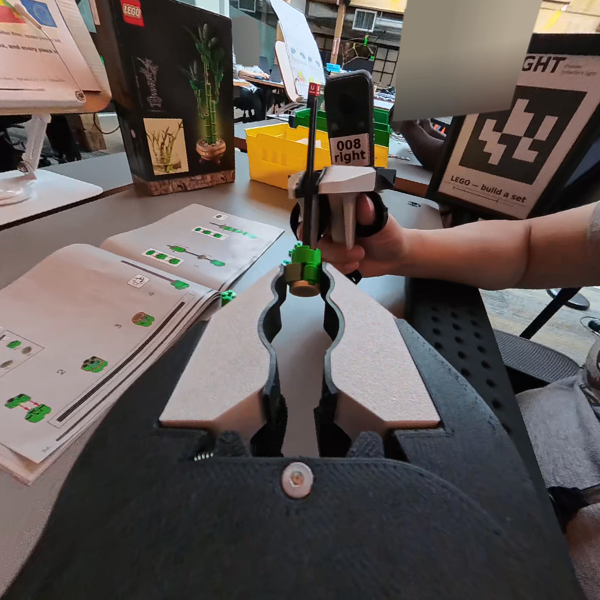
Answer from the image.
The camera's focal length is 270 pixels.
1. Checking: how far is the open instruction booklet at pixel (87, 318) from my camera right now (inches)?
The depth of the open instruction booklet at pixel (87, 318) is 10.1 inches.
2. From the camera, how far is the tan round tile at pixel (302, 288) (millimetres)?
The distance between the lens and the tan round tile at pixel (302, 288) is 132 millimetres.
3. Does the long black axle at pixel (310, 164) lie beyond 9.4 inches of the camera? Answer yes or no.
no
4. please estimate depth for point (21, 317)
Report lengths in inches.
From the viewpoint of this photo, point (21, 317) is 9.7 inches away.
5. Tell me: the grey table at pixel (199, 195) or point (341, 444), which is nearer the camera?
Between the grey table at pixel (199, 195) and point (341, 444), the one that comes first in depth is point (341, 444).
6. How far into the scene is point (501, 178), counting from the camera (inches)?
In this image, the depth of point (501, 178) is roughly 21.8 inches.
